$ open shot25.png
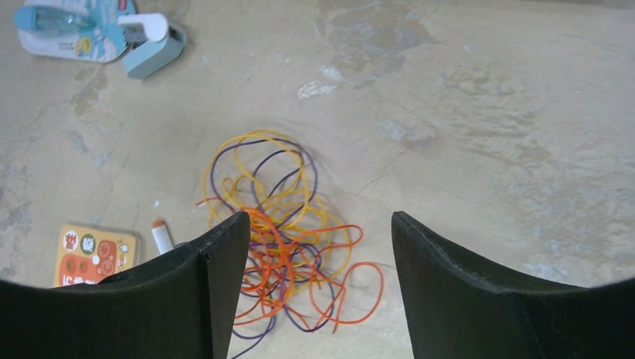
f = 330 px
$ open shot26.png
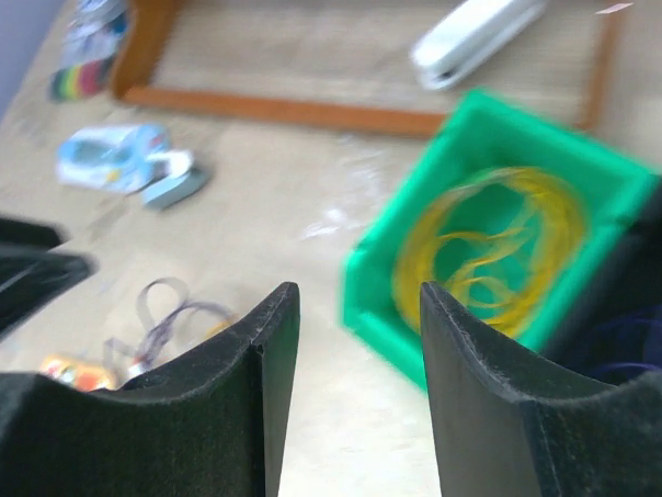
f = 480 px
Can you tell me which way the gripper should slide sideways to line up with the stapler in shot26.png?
Right.

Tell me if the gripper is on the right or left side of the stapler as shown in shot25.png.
Right.

